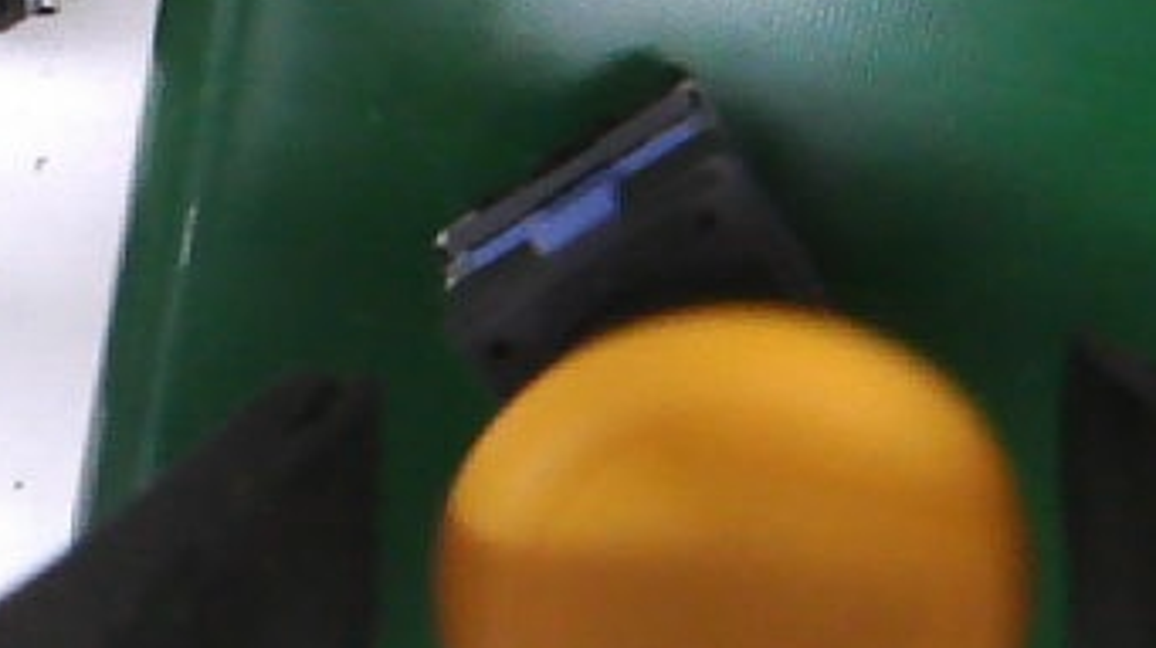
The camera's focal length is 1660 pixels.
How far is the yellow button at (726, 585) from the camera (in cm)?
13.0
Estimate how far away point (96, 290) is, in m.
0.238
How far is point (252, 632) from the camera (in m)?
0.096
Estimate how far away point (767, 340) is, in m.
0.133
